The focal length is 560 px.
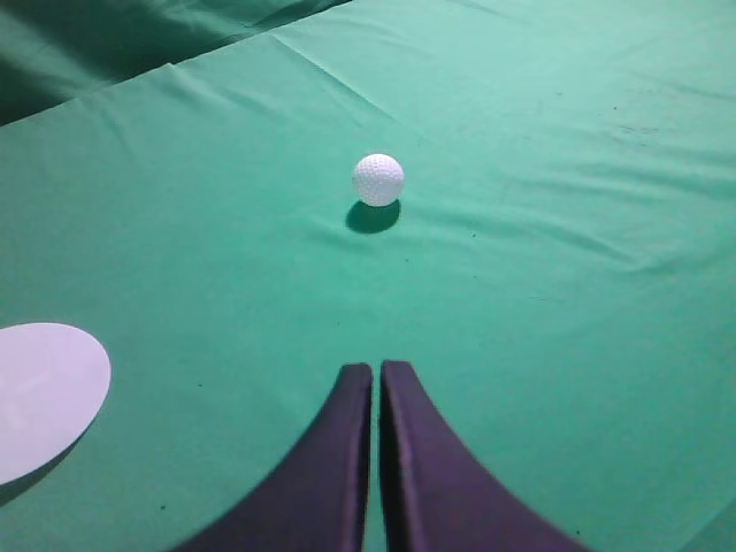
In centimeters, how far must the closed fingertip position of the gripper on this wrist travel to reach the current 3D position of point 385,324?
23.3

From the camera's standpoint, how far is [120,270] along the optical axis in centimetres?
42.1

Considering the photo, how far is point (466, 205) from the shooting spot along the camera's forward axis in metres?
0.427

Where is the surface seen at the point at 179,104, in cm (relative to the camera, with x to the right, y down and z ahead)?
(-19.9, -16.2, 60.3)

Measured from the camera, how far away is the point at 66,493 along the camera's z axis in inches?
11.73

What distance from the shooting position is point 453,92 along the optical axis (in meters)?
0.554

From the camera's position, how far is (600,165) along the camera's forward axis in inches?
17.42

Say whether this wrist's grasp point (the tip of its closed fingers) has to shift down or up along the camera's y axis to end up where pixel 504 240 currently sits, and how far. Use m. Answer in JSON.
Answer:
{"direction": "up", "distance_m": 0.043}

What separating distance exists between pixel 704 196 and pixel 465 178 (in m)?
0.168

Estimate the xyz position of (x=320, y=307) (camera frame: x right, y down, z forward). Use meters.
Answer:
(-0.031, 0.033, 0.370)

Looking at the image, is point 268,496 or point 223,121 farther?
point 223,121

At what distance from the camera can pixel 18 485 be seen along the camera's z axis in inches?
11.98

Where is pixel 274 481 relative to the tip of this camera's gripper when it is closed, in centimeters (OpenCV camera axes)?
(-1.5, -0.2, -4.6)

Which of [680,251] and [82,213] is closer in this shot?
[680,251]

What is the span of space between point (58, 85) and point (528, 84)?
51.6cm

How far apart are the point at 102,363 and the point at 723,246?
0.400 m

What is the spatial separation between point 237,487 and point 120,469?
0.221ft

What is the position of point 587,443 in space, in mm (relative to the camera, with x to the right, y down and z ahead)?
(109, 93, 284)

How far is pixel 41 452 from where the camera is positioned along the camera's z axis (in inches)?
12.28

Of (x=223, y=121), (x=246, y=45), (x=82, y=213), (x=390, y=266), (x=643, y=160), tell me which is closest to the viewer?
(x=390, y=266)

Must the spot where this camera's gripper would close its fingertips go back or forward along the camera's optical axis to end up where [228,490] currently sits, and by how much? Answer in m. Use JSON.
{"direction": "forward", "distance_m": 0.168}

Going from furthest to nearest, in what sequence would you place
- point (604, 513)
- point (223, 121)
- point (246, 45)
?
point (246, 45) → point (223, 121) → point (604, 513)

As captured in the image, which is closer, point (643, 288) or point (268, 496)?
point (268, 496)

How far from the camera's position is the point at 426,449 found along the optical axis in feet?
0.274

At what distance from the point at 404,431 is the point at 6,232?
493mm

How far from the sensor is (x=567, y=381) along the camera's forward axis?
1.016ft

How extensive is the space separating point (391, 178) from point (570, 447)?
8.54 inches
